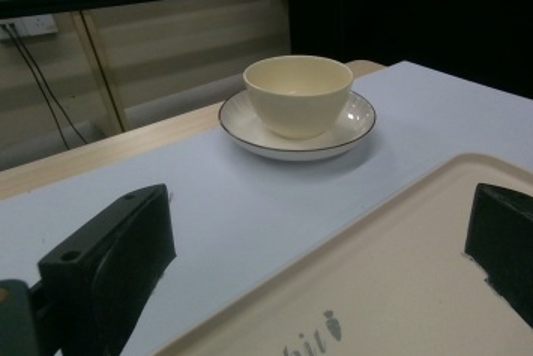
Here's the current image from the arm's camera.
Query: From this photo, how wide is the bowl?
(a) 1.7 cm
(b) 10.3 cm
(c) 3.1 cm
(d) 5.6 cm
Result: b
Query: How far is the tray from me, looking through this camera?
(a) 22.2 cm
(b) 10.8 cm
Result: a
